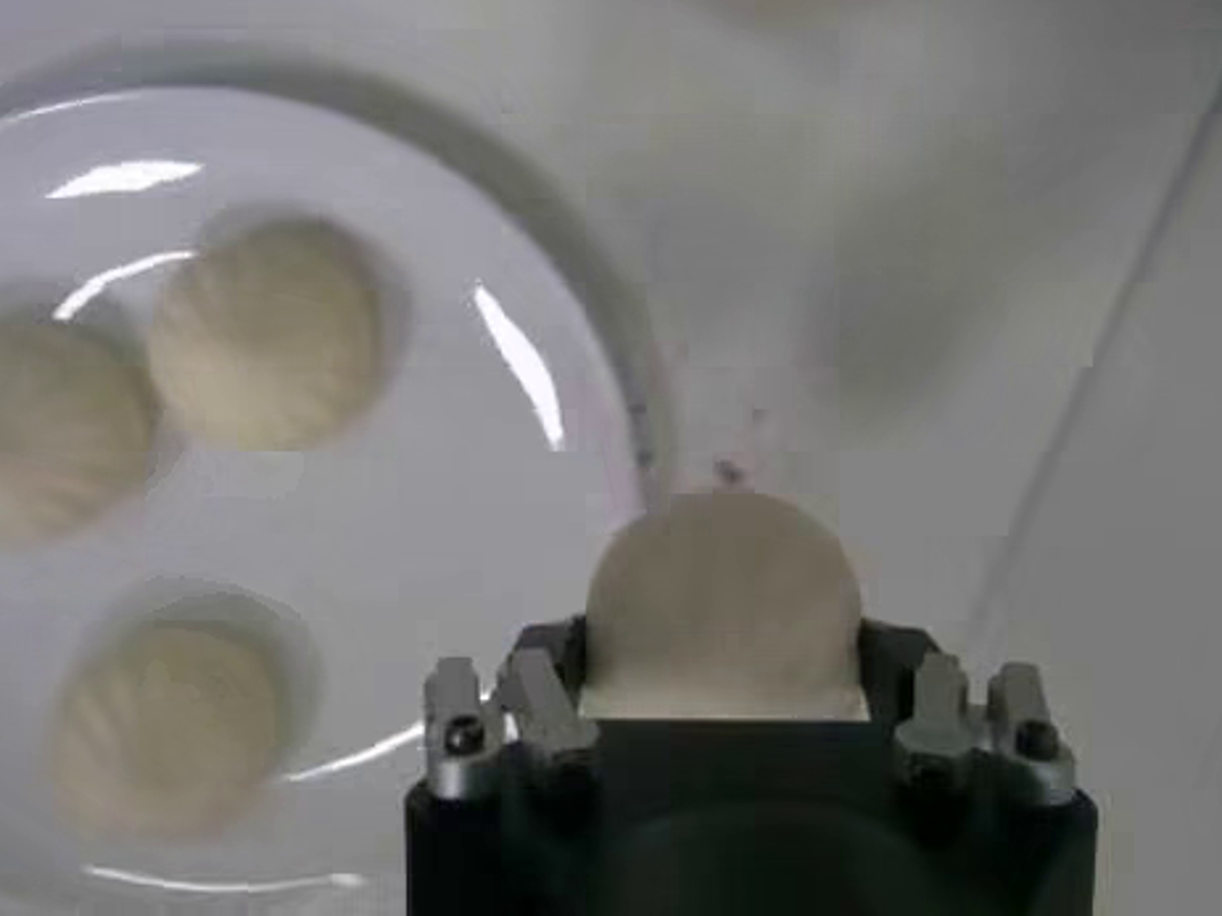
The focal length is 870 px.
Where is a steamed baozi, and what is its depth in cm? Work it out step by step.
Position in the image: (262, 328)
Endpoints: (250, 227), (282, 449)
Size in pixels = √((282 - 250)² + (449 - 227)²) = 224 px
Physical size ≈ 8.4 cm
Distance = focal length · physical size / size in pixels = 870 · 8.4 / 224 = 32.6 cm
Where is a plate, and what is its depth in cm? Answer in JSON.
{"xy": [542, 370], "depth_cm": 35.8}
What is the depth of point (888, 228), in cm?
40.1
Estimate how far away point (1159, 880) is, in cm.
49.3
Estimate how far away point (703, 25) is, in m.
0.369
